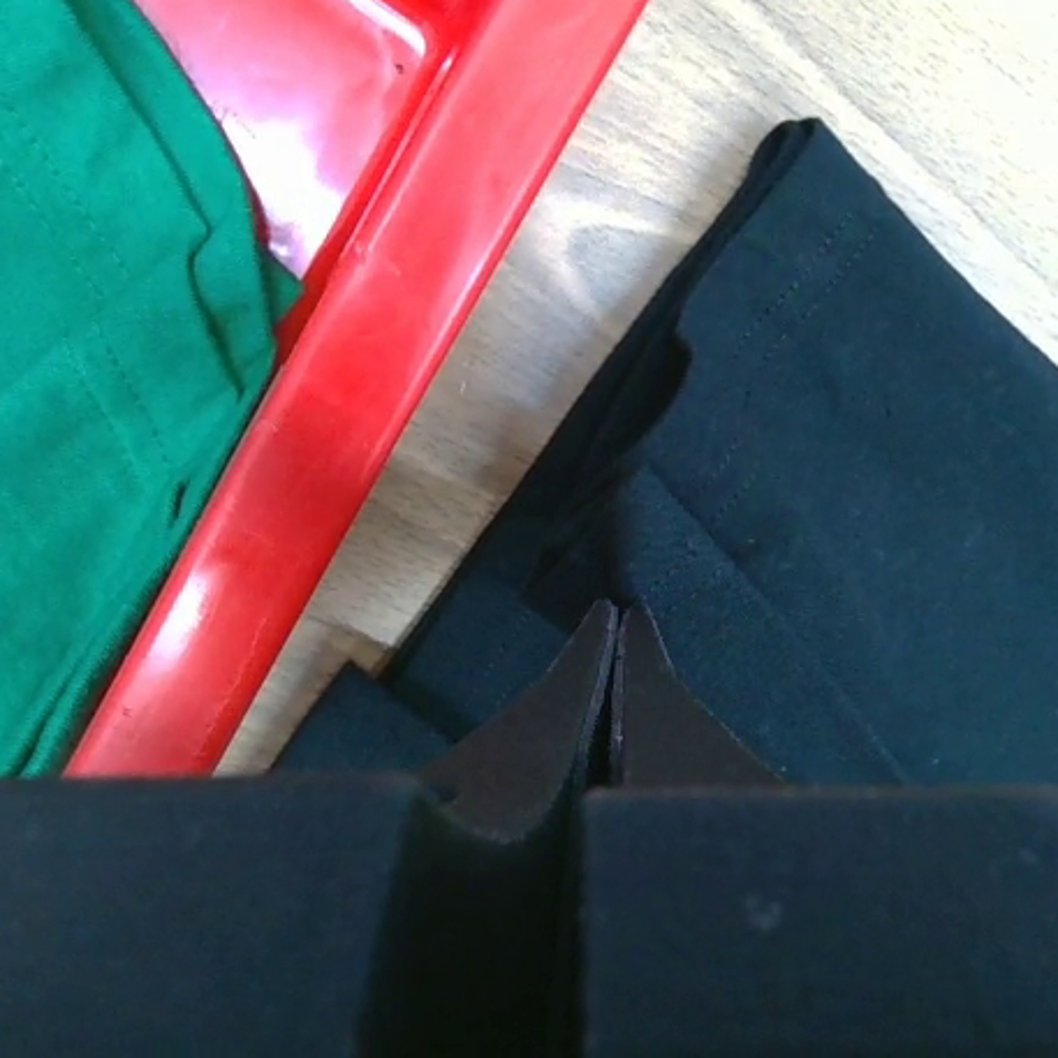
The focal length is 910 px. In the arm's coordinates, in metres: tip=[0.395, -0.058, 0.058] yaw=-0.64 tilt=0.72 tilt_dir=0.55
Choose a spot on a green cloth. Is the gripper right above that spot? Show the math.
Green cloth: at (98, 292)
Going straight down, the gripper lands at: (572, 574)
Offset right in the image ~ -0.077 m
Offset up in the image ~ 0.055 m
Image right, in the arm's axes = (cos(yaw), sin(yaw)) = (cos(-0.64), sin(-0.64)) = (0.802, -0.597)
Image up, in the arm's axes = (-sin(yaw), cos(yaw)) = (0.597, 0.802)
Move = offset right * image right + offset up * image up = -0.077 * (0.802, -0.597) + 0.055 * (0.597, 0.802) = (-0.029, 0.090) m
Goal = tip + move = (0.395, -0.058) + (-0.029, 0.090) = (0.366, 0.032) m
Length of the move = sqrt((-0.029)**2 + 0.090**2) = 0.095 m
Lined up (within 0.02 m)? 0.095 >= 0.02, so no
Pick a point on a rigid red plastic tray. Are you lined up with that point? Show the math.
Rigid red plastic tray: at (397, 91)
Going straight down, the gripper lands at: (572, 574)
Offset right in the image ~ -0.028 m
Offset up in the image ~ 0.089 m
Image right, in the arm's axes = (cos(yaw), sin(yaw)) = (cos(-0.64), sin(-0.64)) = (0.802, -0.597)
Image up, in the arm's axes = (-sin(yaw), cos(yaw)) = (0.597, 0.802)
Move = offset right * image right + offset up * image up = -0.028 * (0.802, -0.597) + 0.089 * (0.597, 0.802) = (0.031, 0.088) m
Goal = tip + move = (0.395, -0.058) + (0.031, 0.088) = (0.426, 0.030) m
Length of the move = sqrt(0.031**2 + 0.088**2) = 0.093 m
Lined up (within 0.02 m)? 0.093 >= 0.02, so no
